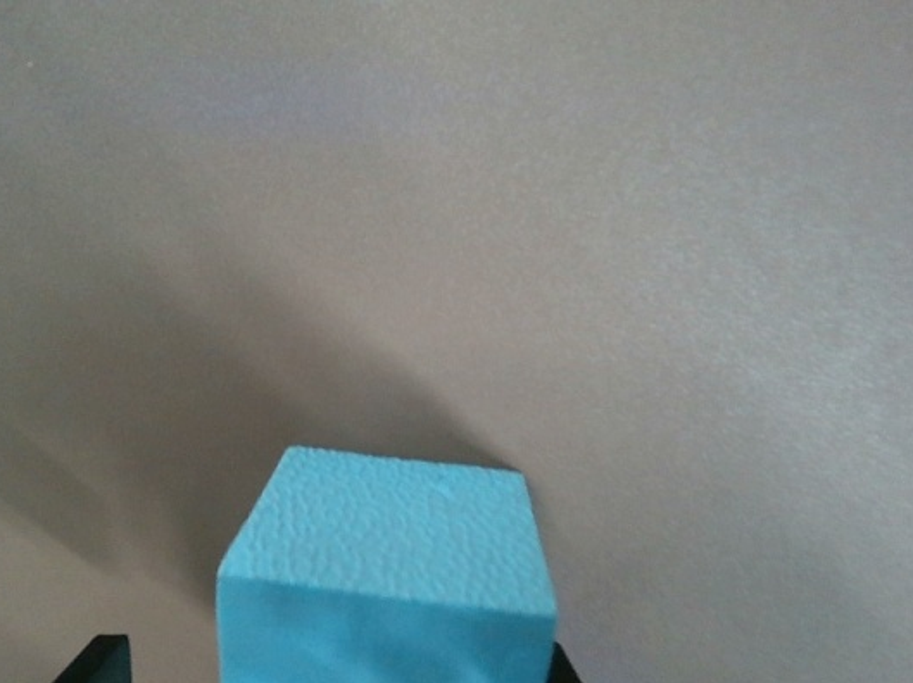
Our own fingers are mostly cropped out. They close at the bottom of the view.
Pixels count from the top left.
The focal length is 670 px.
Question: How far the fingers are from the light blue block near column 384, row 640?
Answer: 5.6 centimeters

